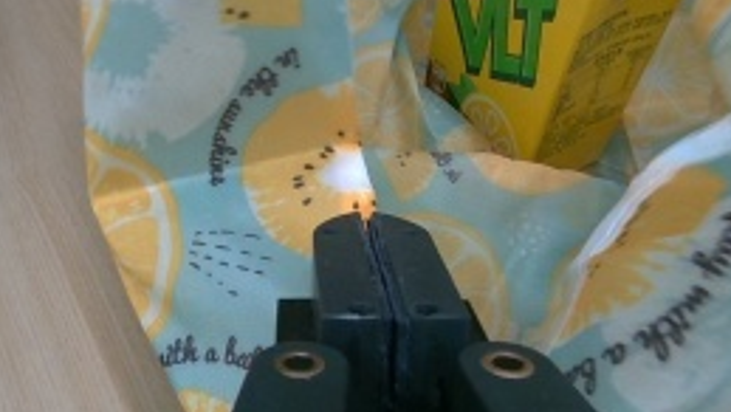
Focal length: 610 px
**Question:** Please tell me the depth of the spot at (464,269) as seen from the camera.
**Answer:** 178 millimeters

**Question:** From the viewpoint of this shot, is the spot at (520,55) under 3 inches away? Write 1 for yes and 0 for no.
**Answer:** 0

